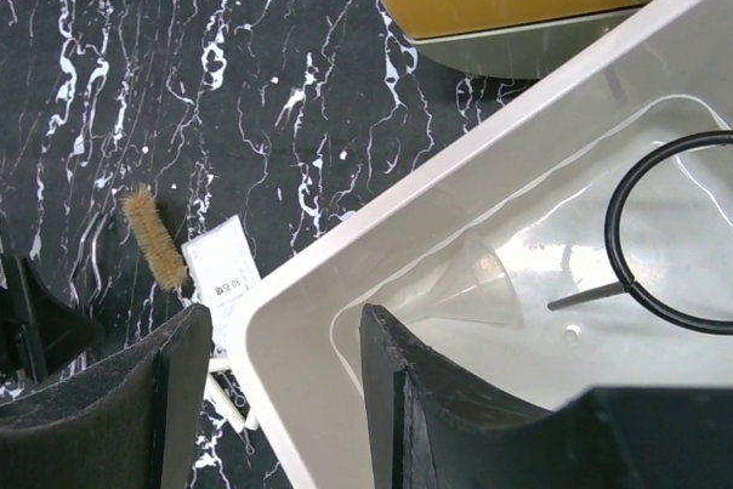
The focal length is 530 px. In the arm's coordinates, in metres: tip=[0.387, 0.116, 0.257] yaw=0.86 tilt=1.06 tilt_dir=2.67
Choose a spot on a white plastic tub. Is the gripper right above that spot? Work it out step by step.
White plastic tub: pixel (708, 64)
Going straight down, the gripper lands at: (429, 319)
Gap right in the picture ≈ 0.150 m
Gap up in the picture ≈ 0.114 m
Picture right, in the arm's axes = (cos(yaw), sin(yaw)) = (cos(0.86), sin(0.86)) = (0.652, 0.758)
Picture up, in the arm's axes = (-sin(yaw), cos(yaw)) = (-0.758, 0.652)
Move = gap right × picture right + gap up × picture up = 0.150 × (0.652, 0.758) + 0.114 × (-0.758, 0.652) = (0.011, 0.188) m
New position = tip + move = (0.387, 0.116) + (0.011, 0.188) = (0.398, 0.304) m
Distance to move = √(0.011² + 0.188²) = 0.188 m
Lined up (within 0.02 m)? 0.188 ≥ 0.02, so no
